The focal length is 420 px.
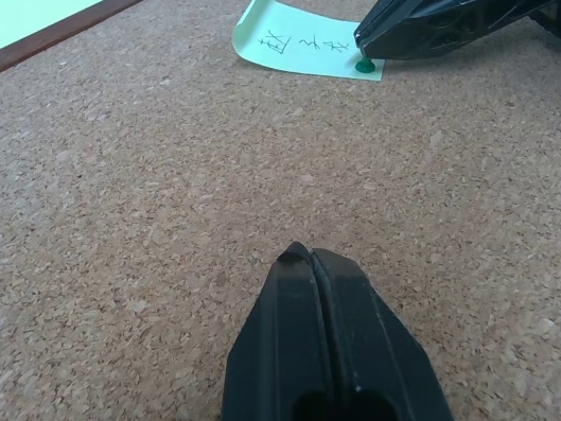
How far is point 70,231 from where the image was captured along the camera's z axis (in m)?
0.121

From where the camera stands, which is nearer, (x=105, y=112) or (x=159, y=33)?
(x=105, y=112)

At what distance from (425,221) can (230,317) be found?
0.196 feet

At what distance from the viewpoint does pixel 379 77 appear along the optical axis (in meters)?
0.168

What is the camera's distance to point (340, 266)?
89 mm

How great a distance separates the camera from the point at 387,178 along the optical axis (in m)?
0.129

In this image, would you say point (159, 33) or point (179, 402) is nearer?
point (179, 402)

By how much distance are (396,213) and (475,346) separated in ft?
0.136

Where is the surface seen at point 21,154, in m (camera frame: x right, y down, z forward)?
(-0.093, -0.020, 0.148)

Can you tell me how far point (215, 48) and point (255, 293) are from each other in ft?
0.439

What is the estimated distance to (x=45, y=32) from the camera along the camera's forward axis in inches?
8.52

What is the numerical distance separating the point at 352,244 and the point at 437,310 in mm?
27

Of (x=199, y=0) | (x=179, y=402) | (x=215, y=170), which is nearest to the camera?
(x=179, y=402)

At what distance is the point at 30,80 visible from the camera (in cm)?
18.6

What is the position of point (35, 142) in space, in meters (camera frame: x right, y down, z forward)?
(-0.091, -0.025, 0.153)

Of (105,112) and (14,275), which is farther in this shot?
(105,112)

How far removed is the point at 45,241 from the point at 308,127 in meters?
0.092

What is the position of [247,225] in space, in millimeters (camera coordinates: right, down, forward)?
(-9, 4, 119)

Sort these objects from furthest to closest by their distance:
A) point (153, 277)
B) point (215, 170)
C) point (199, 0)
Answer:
point (199, 0)
point (215, 170)
point (153, 277)

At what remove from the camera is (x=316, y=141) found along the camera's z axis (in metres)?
0.143

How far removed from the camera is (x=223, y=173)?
0.135 metres

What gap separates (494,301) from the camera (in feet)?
0.323

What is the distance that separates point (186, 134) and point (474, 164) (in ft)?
0.319
